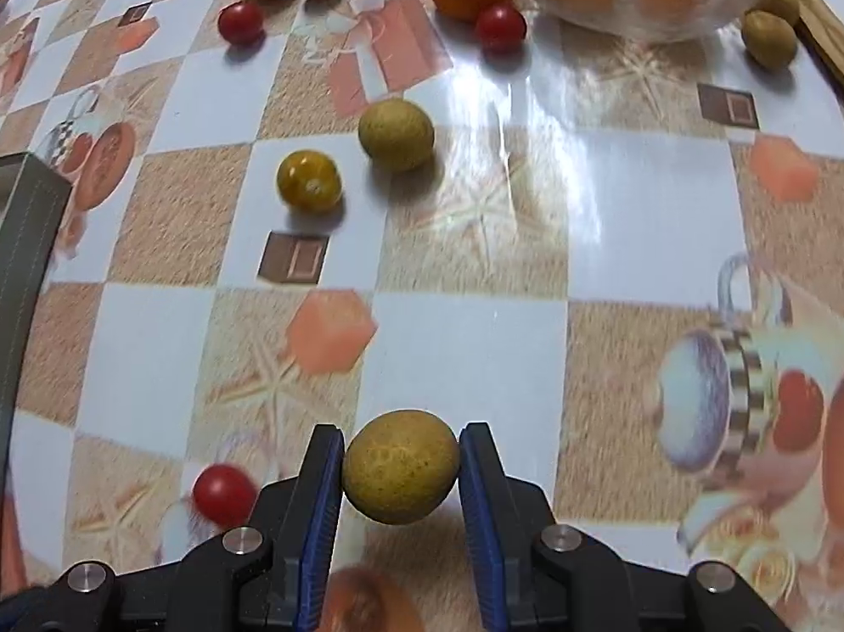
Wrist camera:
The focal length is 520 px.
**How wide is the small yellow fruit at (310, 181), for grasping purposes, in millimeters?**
23 mm

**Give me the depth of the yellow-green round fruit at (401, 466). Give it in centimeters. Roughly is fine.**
11 cm

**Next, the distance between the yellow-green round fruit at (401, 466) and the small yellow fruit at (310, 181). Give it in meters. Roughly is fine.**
0.11 m

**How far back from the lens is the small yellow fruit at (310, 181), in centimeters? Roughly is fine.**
17 cm

